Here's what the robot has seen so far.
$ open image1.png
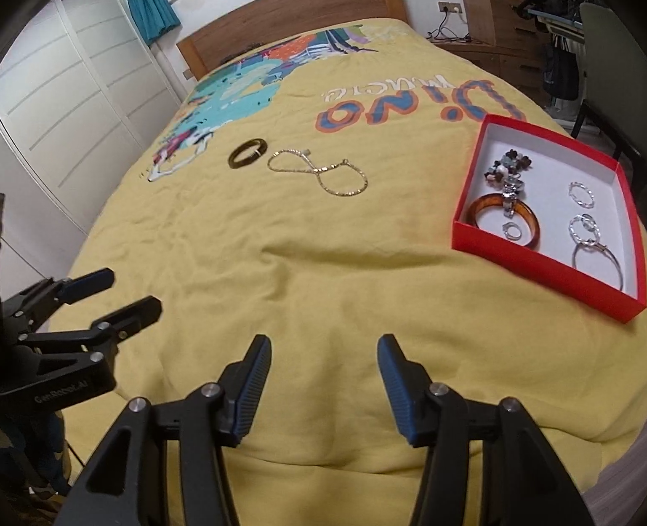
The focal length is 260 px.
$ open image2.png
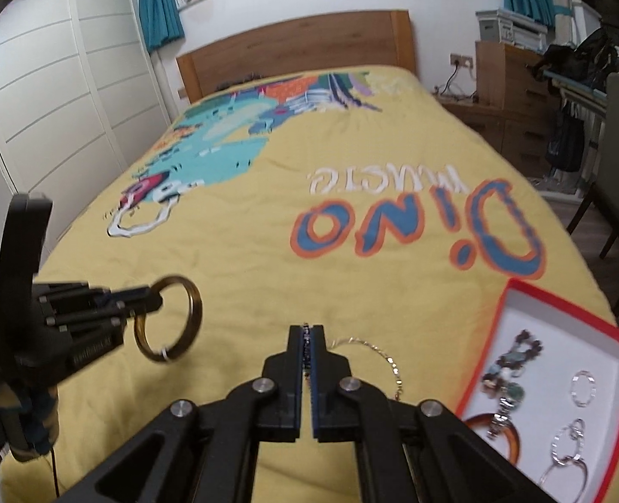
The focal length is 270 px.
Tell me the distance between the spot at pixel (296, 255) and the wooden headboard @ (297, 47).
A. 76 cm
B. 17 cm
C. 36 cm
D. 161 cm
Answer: D
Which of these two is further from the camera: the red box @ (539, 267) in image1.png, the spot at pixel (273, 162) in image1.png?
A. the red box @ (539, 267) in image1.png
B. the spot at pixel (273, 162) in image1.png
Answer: B
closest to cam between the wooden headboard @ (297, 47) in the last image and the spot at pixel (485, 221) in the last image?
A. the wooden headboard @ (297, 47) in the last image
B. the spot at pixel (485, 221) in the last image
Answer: B
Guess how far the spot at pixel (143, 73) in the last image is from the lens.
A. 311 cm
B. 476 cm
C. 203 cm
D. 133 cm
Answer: D
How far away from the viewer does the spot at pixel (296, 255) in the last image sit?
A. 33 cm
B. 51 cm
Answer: A
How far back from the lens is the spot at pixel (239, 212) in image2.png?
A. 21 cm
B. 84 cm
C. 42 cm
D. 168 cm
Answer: C
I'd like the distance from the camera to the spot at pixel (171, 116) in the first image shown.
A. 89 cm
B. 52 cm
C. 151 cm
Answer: C
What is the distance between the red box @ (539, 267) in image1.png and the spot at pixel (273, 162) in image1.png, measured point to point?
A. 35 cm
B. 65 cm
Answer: A
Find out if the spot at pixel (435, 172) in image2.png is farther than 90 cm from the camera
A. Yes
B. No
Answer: B
